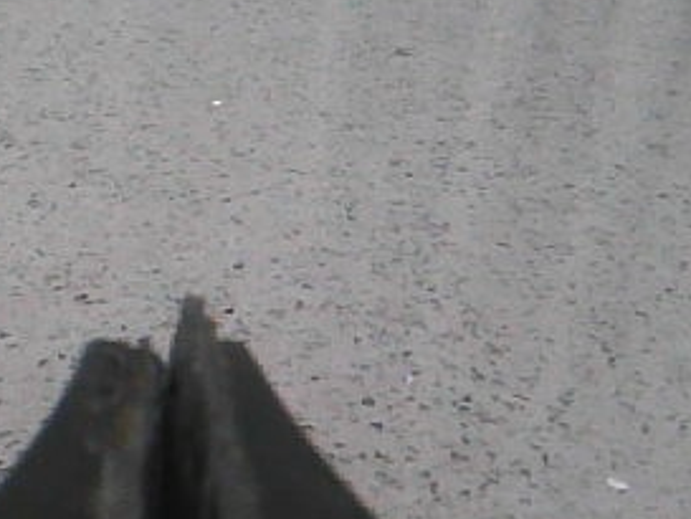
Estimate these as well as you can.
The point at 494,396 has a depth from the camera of 26.8 cm.
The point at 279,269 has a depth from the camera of 29.8 cm.
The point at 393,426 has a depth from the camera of 25.4 cm.
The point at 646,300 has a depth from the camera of 31.1 cm.
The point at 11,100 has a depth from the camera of 35.8 cm.
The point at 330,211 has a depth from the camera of 32.7 cm.
